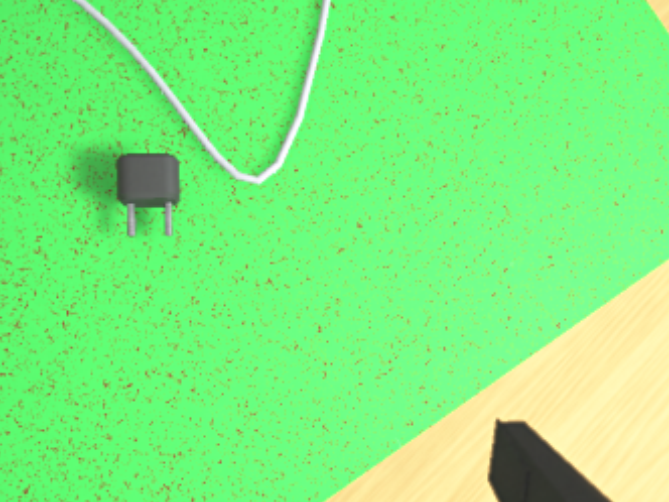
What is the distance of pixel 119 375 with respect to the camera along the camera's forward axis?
373 mm

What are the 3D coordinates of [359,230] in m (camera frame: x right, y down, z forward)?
(0.014, -0.011, 0.412)

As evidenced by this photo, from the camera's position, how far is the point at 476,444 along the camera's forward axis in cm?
40.3

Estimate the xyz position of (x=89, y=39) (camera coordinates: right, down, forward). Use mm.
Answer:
(-134, -116, 404)

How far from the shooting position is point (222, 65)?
416 millimetres

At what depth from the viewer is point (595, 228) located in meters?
0.440

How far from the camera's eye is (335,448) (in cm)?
38.6

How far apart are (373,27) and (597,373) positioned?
0.777ft

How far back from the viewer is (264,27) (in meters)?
0.425

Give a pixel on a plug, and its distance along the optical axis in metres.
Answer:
(148,186), 0.370 metres

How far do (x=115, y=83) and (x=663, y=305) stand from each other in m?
0.337

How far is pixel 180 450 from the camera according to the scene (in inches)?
14.61

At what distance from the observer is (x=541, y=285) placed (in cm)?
42.6
